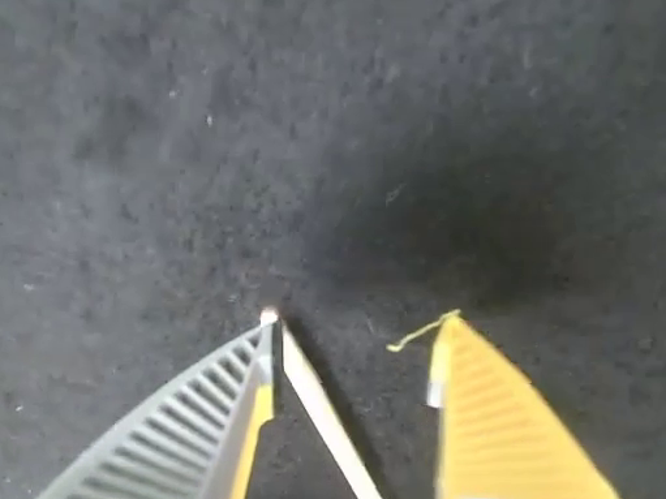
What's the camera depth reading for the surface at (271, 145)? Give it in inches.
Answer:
4.6 in
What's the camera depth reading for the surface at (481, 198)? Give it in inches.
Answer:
4.8 in
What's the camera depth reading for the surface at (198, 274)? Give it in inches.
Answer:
5.3 in
